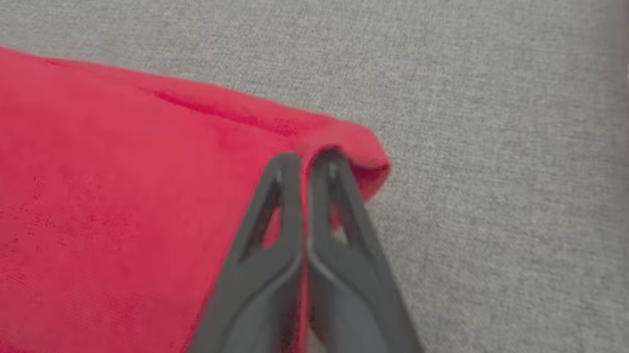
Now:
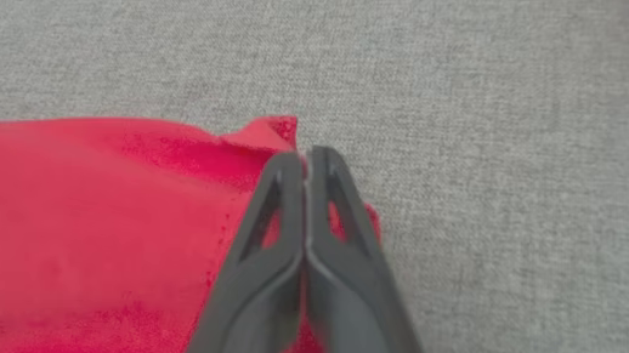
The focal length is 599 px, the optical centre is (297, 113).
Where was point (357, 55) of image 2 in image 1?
hidden
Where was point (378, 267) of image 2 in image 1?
on the gripper
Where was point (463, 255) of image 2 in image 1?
out of view
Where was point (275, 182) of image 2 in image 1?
on the gripper
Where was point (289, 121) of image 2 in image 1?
out of view
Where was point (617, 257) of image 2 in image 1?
out of view
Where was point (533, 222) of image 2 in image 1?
out of view
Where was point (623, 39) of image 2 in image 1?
out of view
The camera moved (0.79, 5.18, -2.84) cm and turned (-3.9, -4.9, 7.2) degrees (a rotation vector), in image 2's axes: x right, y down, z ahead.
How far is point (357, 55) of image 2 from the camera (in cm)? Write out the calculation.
Same point in image 1: hidden, so can't triangulate
Estimated depth ≈ 17.4 cm
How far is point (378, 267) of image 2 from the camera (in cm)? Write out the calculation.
Same point in image 1: it moves with the camera, so can't triangulate
Estimated depth ≈ 7.8 cm
